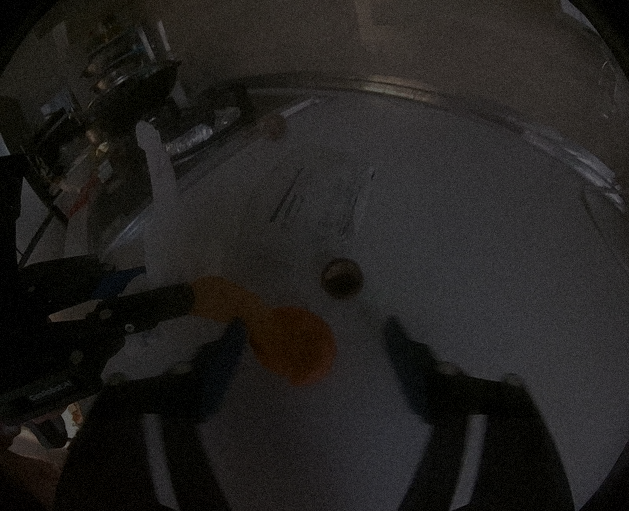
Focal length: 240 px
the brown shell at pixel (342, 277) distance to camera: 5.2 inches.
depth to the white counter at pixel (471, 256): 5.4 inches.
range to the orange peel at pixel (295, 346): 3.8 inches.
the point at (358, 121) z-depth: 10.7 inches.
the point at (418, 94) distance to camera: 11.3 inches.
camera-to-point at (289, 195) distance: 7.8 inches.
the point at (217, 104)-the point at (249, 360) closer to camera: The point at (249, 360).
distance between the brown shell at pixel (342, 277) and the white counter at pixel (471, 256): 3.6 inches.
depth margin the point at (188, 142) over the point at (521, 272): 6.8 inches.
